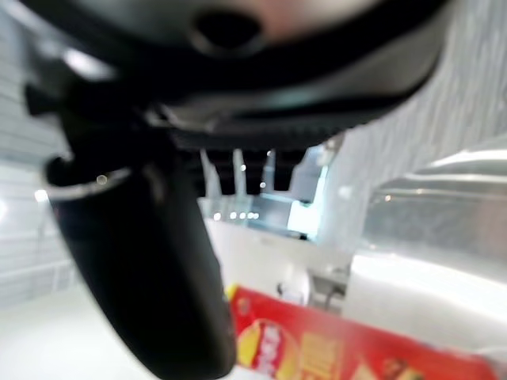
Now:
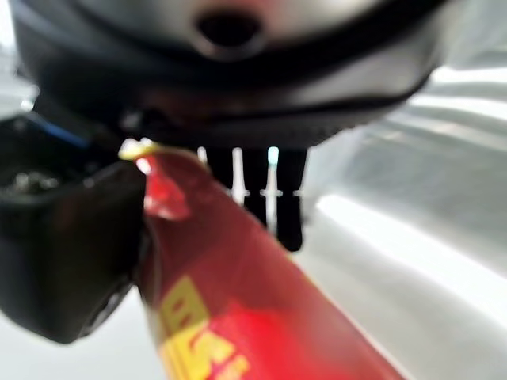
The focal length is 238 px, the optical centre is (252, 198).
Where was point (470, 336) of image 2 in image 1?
out of view
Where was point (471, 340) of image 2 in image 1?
out of view
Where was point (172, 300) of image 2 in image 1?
out of view
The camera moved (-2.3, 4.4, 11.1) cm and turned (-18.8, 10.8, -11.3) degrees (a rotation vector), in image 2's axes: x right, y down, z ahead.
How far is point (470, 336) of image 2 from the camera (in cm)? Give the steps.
In image 1: out of view, so can't triangulate
Estimated depth ≈ 16.5 cm
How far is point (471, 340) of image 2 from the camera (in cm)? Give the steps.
In image 1: out of view, so can't triangulate
Estimated depth ≈ 16.4 cm
